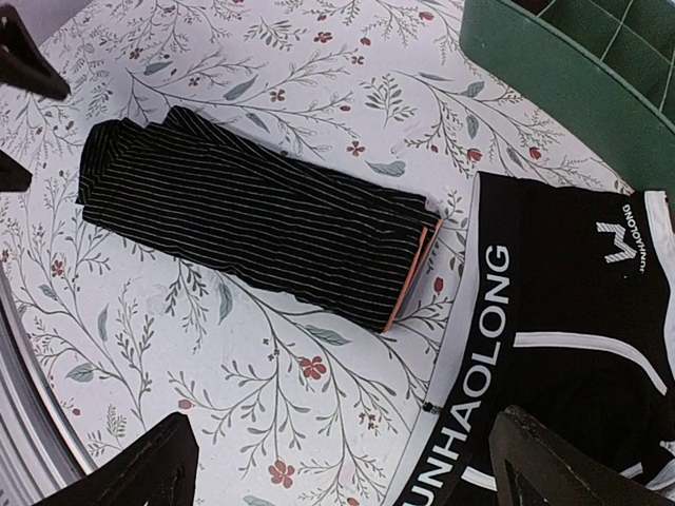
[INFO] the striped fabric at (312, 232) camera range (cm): 21.5
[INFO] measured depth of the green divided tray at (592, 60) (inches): 6.8
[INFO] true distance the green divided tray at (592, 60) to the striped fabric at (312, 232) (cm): 22.0
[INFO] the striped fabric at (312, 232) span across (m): 0.086
